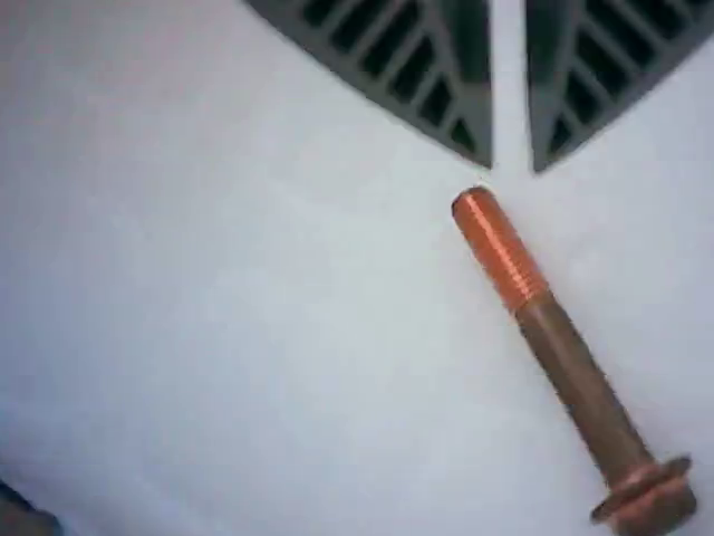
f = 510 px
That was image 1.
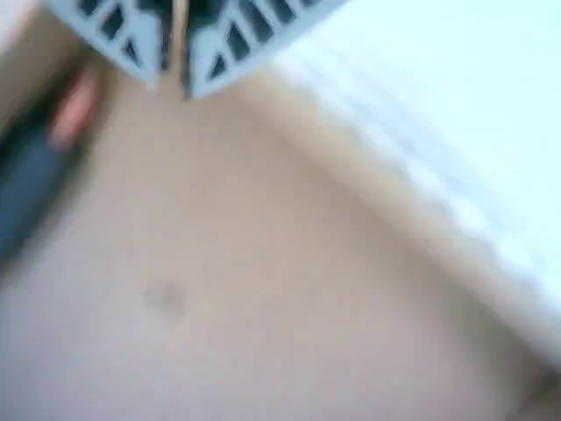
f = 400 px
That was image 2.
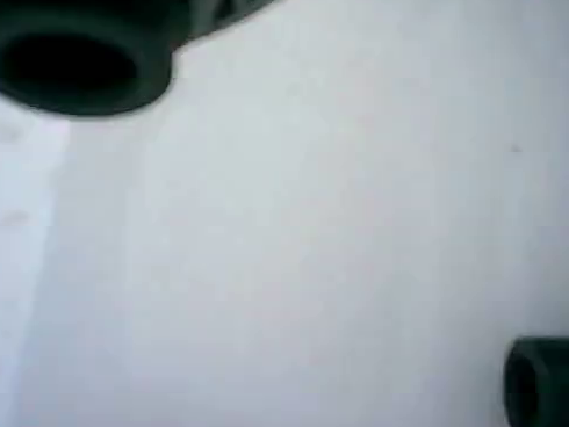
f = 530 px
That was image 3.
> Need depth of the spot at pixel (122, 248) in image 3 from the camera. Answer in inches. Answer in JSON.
{"result_in": 10.1}
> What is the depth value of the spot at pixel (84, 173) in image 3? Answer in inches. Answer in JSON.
{"result_in": 9.9}
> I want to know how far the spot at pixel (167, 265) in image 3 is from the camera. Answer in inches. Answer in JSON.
{"result_in": 10.3}
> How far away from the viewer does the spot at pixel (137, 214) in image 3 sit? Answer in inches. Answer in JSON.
{"result_in": 10.1}
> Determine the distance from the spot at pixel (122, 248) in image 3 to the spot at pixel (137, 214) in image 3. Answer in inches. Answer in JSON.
{"result_in": 0.7}
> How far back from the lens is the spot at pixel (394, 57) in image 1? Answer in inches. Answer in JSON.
{"result_in": 2.8}
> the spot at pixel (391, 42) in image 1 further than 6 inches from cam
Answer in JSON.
{"result": false}
